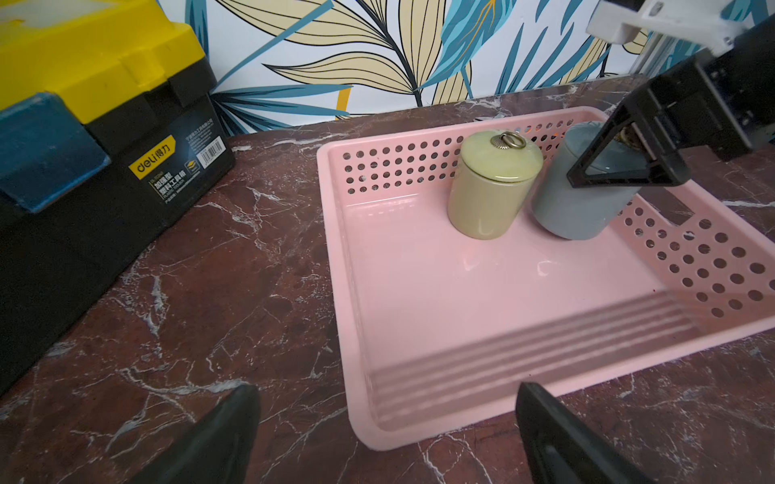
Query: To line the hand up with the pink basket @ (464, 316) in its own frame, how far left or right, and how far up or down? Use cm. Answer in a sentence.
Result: To line the gripper up with the pink basket @ (464, 316) in its own frame, it should move 7.5 cm to the right and 9.2 cm down.
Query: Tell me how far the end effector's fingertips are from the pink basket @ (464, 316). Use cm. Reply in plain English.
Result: Straight-line range from the fingertips to the pink basket: 18.4 cm.
